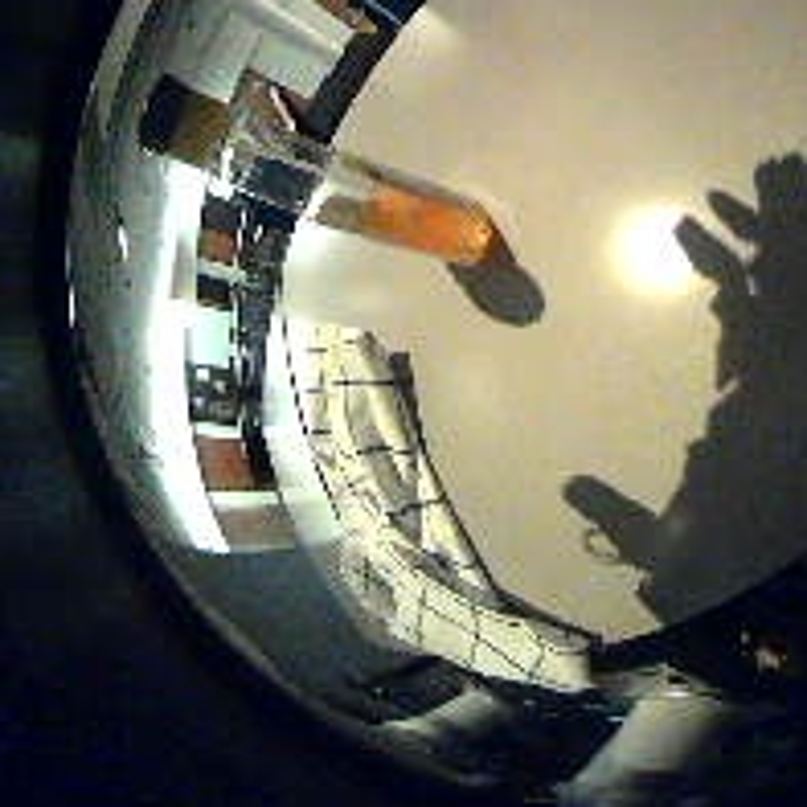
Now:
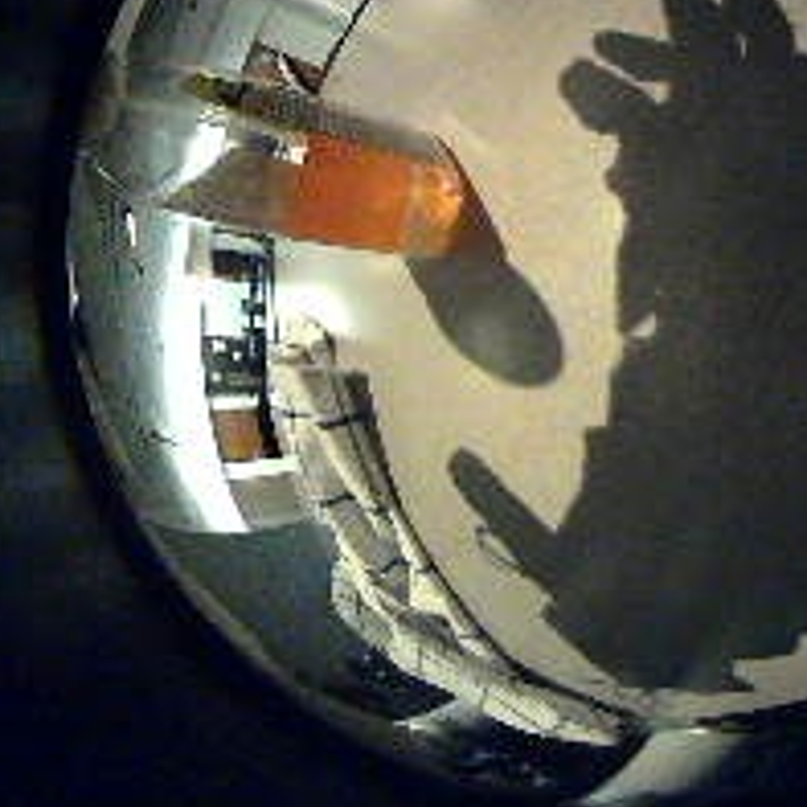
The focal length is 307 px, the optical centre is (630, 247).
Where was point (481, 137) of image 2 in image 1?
[499, 198]
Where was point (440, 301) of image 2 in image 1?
[475, 289]
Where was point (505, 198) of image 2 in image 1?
[515, 232]
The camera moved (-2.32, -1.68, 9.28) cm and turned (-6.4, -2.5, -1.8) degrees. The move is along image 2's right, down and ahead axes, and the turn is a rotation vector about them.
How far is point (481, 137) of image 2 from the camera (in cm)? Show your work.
Match in image 1: (499, 198)
Lens distortion: too large to triangulate
Depth ≈ 10.8 cm
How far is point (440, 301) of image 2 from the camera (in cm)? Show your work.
Match in image 1: (475, 289)
Lens distortion: too large to triangulate
Depth ≈ 10.5 cm
